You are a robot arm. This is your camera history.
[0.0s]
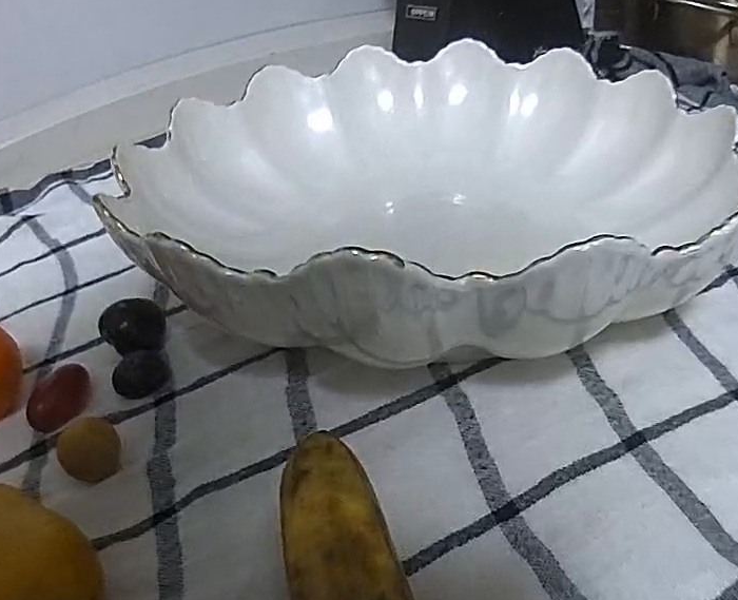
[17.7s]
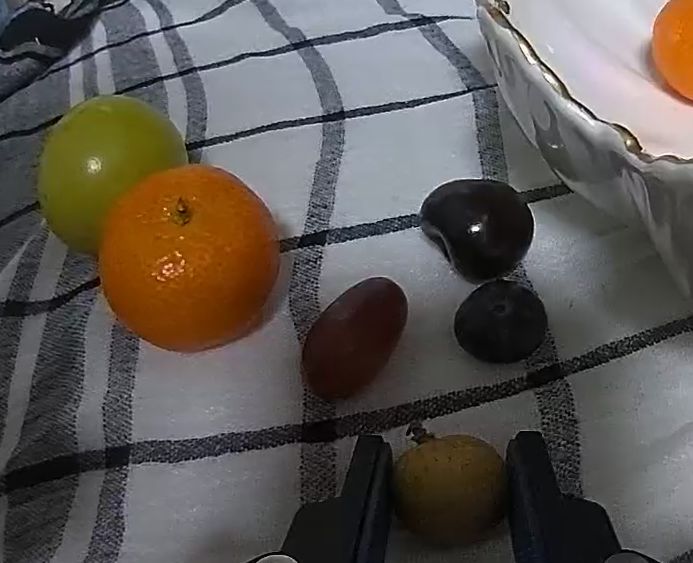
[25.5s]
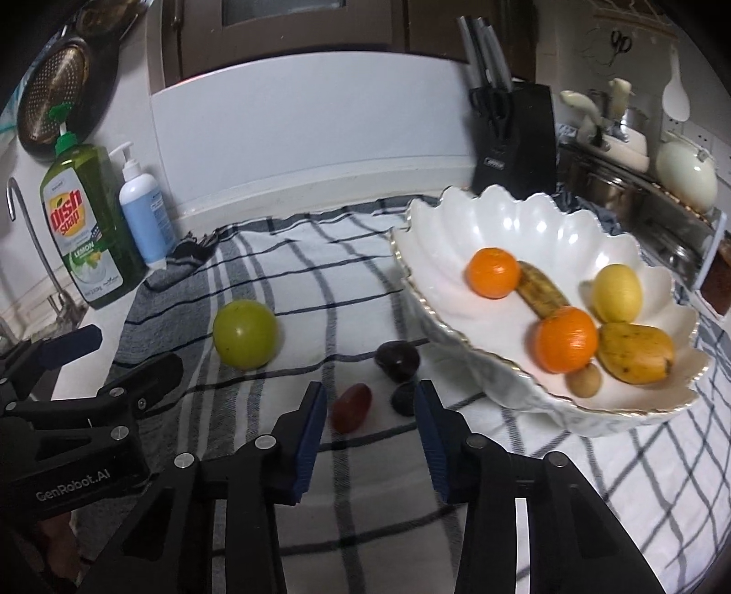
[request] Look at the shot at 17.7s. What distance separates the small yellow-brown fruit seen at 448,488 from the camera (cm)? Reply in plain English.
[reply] It's roughly 10.9 centimetres from the lens.
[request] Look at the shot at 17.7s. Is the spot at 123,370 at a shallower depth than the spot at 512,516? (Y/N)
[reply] N
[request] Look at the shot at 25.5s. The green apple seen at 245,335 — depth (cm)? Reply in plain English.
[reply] Looks like 16.9 centimetres.
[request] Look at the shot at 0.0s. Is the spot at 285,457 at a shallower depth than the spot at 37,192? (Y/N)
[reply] Y
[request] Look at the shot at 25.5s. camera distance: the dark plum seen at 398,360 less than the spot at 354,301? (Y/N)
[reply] Y
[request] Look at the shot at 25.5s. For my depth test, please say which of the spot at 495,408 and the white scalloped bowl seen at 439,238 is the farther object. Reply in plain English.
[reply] That's the white scalloped bowl seen at 439,238.
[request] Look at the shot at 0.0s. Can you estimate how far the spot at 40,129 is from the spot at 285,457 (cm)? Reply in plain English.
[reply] About 42.2 centimetres, straight-line.
